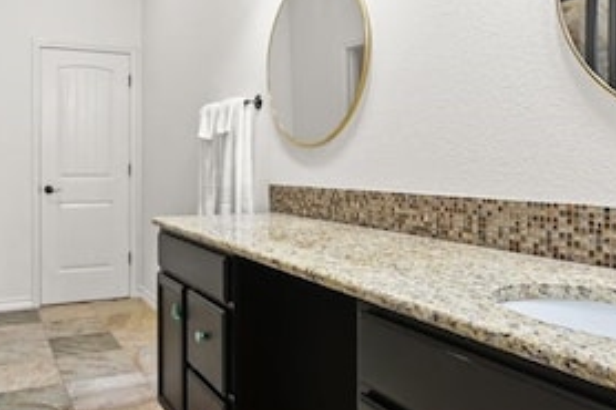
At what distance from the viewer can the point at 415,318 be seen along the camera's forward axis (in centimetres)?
96

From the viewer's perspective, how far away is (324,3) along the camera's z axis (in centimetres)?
223

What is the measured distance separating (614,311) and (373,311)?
1.46 ft

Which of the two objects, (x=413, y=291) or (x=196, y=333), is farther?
(x=196, y=333)

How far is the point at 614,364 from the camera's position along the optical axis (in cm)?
69

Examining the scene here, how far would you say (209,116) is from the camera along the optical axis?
298cm

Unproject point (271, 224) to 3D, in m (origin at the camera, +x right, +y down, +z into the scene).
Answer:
(-0.15, 0.07, 2.13)

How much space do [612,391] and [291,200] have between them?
71.7 inches

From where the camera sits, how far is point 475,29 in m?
1.66

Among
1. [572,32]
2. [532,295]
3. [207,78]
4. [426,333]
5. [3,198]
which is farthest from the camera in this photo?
[3,198]

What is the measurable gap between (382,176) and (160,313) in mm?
1070

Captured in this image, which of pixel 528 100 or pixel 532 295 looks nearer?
pixel 532 295

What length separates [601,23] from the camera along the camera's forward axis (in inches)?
53.9

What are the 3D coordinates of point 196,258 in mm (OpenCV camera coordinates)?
(-387, 172, 1886)

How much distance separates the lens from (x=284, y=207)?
2.53 metres

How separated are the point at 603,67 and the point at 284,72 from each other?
1.38 meters

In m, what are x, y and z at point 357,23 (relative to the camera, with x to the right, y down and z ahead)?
(0.16, -0.66, 2.07)

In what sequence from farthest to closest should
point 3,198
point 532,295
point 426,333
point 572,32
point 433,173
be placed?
point 3,198 > point 433,173 > point 572,32 > point 532,295 > point 426,333

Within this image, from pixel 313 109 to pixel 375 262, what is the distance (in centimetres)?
112

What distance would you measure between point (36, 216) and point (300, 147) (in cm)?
263

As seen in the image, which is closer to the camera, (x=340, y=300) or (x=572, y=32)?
(x=572, y=32)

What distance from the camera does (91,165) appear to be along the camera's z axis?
4.29 m

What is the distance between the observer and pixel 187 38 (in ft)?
11.5
